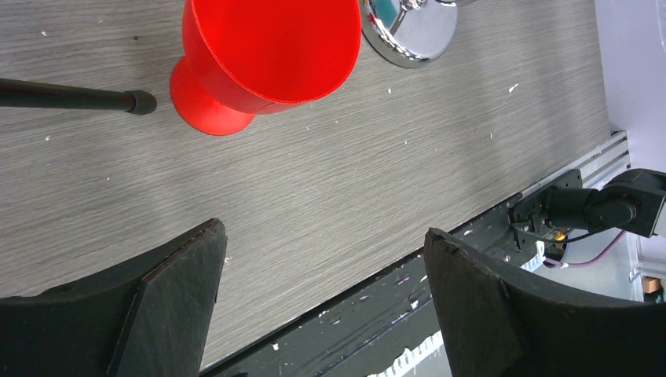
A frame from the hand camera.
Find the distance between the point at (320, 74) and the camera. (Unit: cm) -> ~18.2 centimeters
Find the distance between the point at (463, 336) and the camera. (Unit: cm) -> ~10.5 centimeters
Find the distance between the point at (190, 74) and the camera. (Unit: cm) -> ~27.2 centimeters
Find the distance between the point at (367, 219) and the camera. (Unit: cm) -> ~37.6 centimeters
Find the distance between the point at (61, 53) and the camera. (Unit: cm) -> ~24.1 centimeters
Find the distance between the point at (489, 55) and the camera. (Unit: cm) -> ~47.3 centimeters
